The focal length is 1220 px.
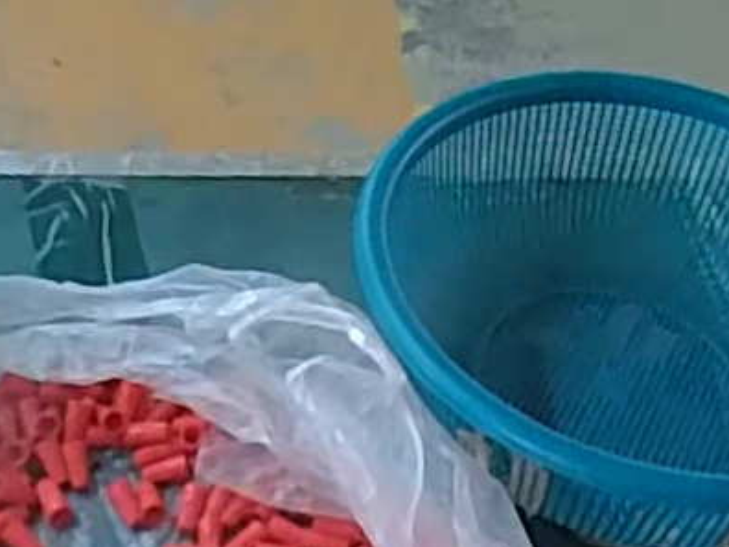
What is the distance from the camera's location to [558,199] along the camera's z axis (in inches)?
27.24

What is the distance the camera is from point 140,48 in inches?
84.30

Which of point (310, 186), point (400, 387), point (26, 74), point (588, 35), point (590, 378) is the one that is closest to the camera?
point (400, 387)

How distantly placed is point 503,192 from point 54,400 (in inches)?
10.45

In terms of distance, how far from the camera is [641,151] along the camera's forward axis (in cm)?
68.8

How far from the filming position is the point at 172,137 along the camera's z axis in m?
1.95

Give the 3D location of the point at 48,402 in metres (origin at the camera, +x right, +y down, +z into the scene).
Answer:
(-0.153, 0.063, 0.597)

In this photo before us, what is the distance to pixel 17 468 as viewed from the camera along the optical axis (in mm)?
572

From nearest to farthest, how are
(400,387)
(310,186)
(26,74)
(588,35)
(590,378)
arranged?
(400,387) → (590,378) → (310,186) → (26,74) → (588,35)

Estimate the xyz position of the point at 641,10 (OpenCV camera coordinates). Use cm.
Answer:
(51.8, -49.2, 227.8)

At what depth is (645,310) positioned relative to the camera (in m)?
0.70

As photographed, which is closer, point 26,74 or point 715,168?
point 715,168

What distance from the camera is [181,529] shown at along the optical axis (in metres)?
0.57

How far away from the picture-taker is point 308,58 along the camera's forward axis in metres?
2.18

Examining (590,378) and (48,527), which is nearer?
(48,527)

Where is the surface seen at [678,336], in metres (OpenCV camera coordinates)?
(0.178, 0.036, 0.690)

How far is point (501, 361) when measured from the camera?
2.144 ft

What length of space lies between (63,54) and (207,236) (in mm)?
1494

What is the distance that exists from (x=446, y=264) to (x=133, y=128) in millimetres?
1359

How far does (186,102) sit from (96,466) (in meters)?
1.49

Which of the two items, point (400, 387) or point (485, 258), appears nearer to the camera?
point (400, 387)

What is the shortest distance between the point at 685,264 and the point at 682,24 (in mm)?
1637

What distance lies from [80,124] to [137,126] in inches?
3.53
